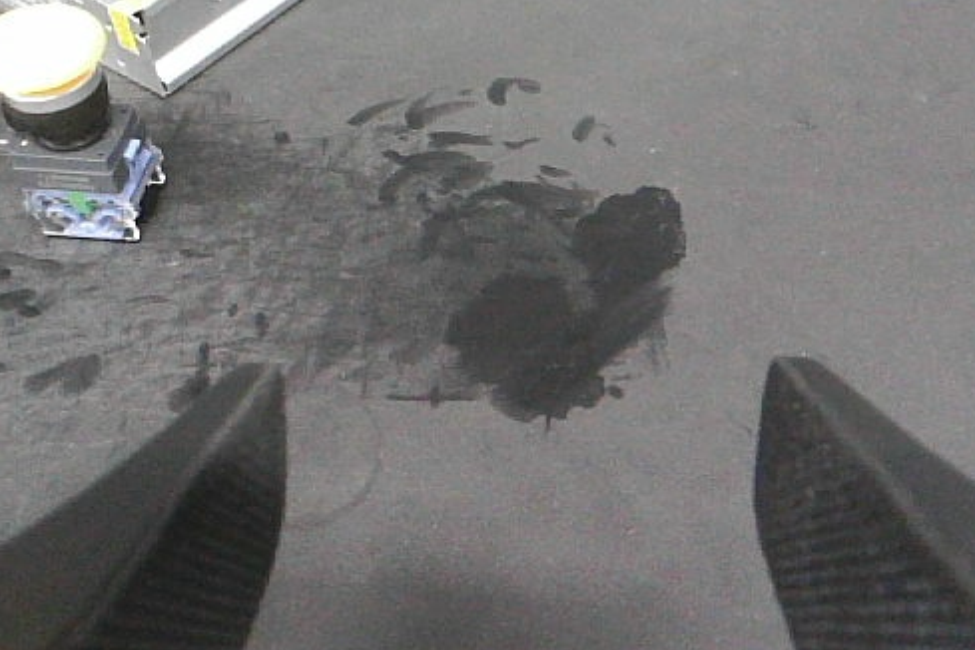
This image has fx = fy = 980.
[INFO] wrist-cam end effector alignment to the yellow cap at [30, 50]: Left by 14.4 centimeters, up by 0.3 centimeters.
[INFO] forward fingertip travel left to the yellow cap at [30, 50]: 19.0 centimeters.
